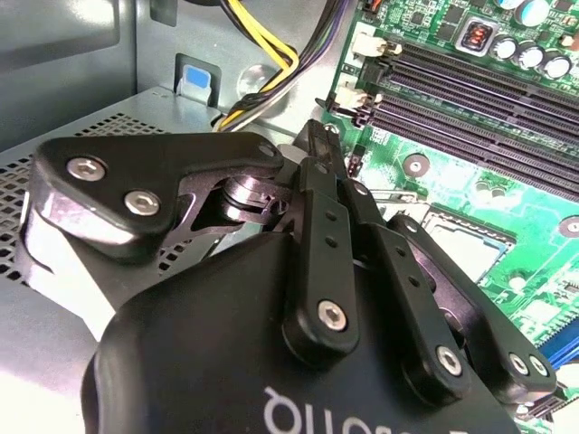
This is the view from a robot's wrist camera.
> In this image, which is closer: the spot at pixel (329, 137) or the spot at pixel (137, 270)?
The spot at pixel (137, 270)
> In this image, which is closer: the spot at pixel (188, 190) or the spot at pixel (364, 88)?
The spot at pixel (188, 190)
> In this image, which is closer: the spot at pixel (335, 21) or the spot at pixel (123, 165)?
The spot at pixel (123, 165)
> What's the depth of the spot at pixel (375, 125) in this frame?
0.160 m
